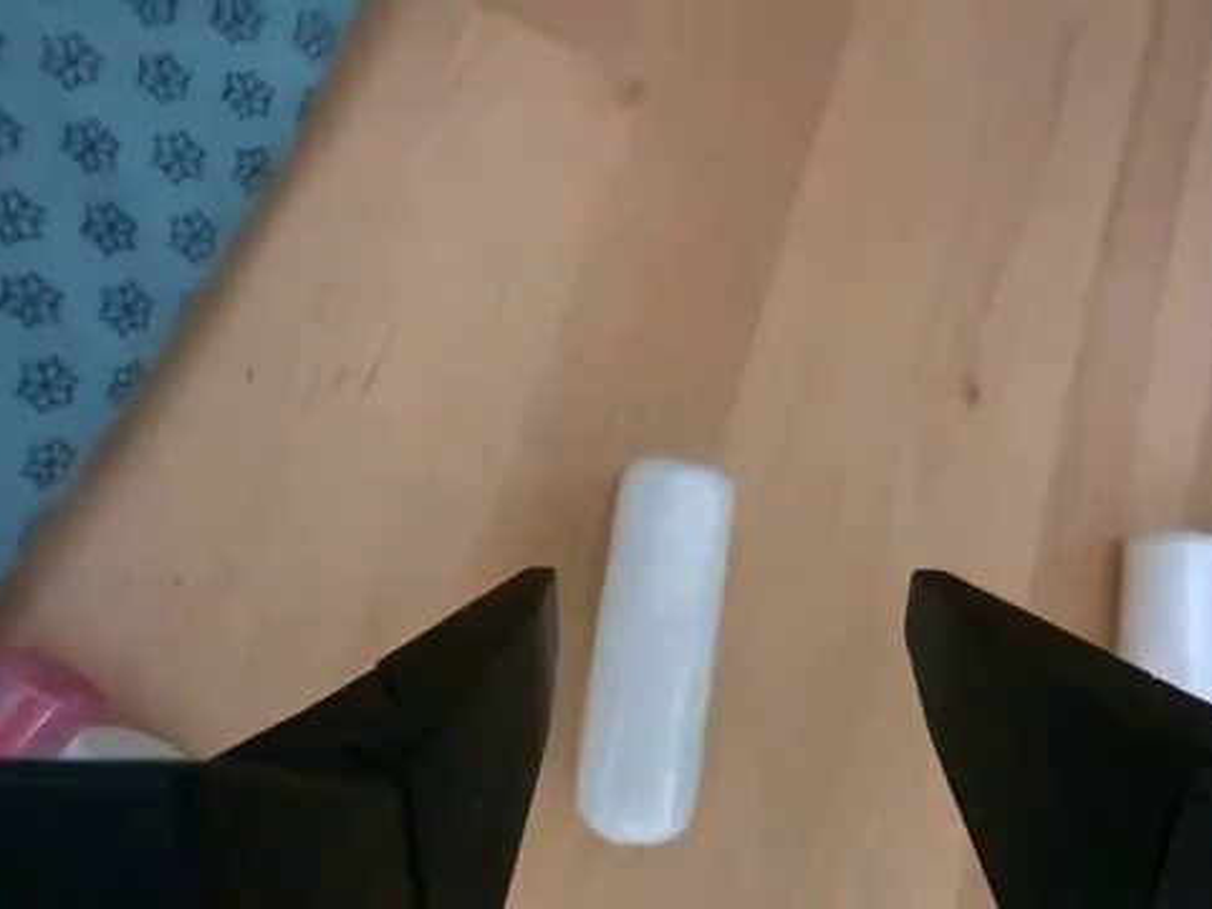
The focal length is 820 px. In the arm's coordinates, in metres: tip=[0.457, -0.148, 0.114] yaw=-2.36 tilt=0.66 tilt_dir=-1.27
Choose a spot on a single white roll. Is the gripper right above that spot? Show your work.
Single white roll: pixel (660, 645)
Spot straight below the gripper: (561, 626)
Gap right in the image ≈ 0.019 m
Gap up in the image ≈ -0.005 m
Image right, in the arm's axes = (cos(yaw), sin(yaw)) = (cos(-2.36), sin(-2.36)) = (-0.710, -0.704)
Image up, in the arm's axes = (-sin(yaw), cos(yaw)) = (0.704, -0.710)
Move = gap right × image right + gap up × image up = 0.019 × (-0.710, -0.704) + (-0.005) × (0.704, -0.710) = (-0.017, -0.010) m
New position = tip + move = (0.457, -0.148) + (-0.017, -0.010) = (0.440, -0.158) m
Length of the move = √((-0.017)² + (-0.010)²) = 0.01972 m
Lined up (within 0.02 m)? 0.01972 < 0.02, so yes
